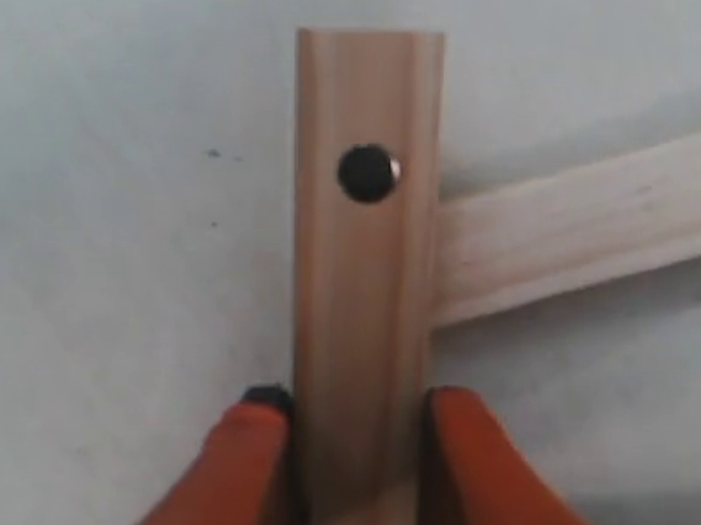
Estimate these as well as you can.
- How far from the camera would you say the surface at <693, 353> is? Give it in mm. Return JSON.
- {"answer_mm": 139}
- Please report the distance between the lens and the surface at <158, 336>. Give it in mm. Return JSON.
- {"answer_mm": 136}
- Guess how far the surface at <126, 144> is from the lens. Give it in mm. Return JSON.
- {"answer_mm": 129}
